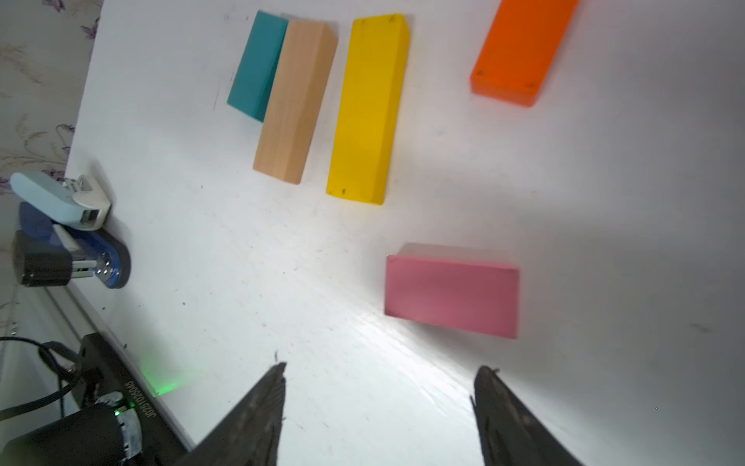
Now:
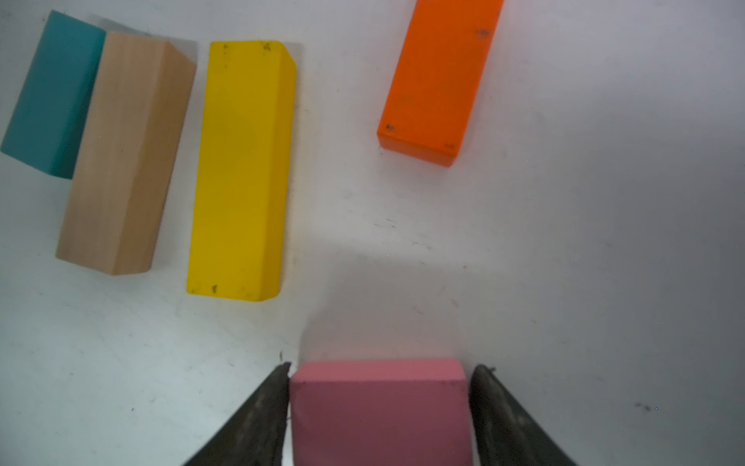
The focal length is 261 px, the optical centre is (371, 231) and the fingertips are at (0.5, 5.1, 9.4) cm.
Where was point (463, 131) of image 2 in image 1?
[544, 74]
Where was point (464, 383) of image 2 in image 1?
[516, 273]
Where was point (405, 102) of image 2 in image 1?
[496, 52]
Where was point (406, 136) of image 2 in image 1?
[494, 80]
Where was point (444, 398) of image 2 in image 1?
[500, 281]
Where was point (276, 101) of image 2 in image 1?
[394, 59]
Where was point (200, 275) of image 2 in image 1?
[335, 181]
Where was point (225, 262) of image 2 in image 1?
[350, 176]
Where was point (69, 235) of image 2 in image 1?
[260, 155]
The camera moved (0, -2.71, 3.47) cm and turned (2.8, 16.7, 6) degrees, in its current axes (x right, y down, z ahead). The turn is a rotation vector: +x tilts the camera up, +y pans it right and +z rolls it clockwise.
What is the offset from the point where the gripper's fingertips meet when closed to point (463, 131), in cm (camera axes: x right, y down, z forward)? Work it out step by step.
Match in image 1: (544, 74)
Lens distortion: small, but non-square pixels can throw off triangulation
Depth ≈ 8.3 cm
Right of the camera ≈ 2.9 cm
Down from the camera ≈ -3.0 cm
From the fingertips = (right, down, depth) − fingertips = (2.9, -3.0, 8.3) − (0.5, 5.1, 9.4) = (2.4, -8.1, -1.1) cm
Between the fingers? no
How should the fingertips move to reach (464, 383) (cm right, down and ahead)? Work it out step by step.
Match in image 1: (516, 273)
Lens distortion: small
Corrected for the turn = (516, 273) rotated by (-2.8, -16.7, -6) degrees = (433, 271)
Disparity in y = 271 − 383 = -112 px
Pixels from centre = 271 − 231 = 40 px
Depth = (focal length × move down − pixels from centre × move ahead) / disparity = (261 × (-2.71) − 40 × 3.47) / (-112) = (-707.31 − 138.8) / (-112) = -846.11 / (-112) = 7.6 cm
Right of the camera ≈ 2.7 cm
Down from the camera ≈ 4.1 cm
From the fingertips = (right, down, depth) − fingertips = (2.7, 4.1, 7.6) − (0.5, 5.1, 9.4) = (2.2, -1.0, -1.8) cm
Between the fingers? maybe
